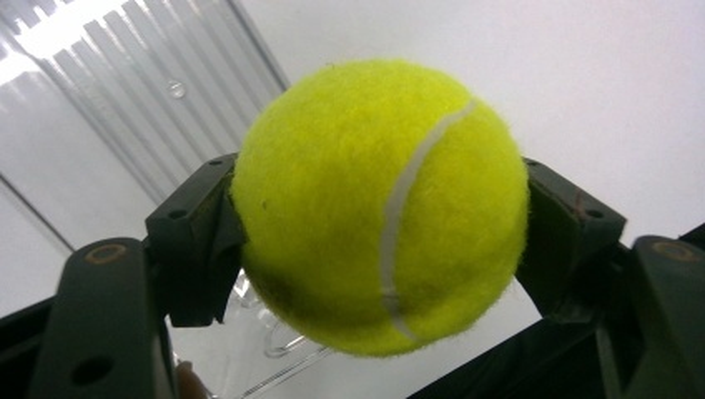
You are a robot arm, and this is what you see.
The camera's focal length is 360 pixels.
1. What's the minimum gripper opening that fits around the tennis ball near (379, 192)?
I'd say 6.7 centimeters.
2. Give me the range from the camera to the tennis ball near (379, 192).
That's 6.9 centimeters.
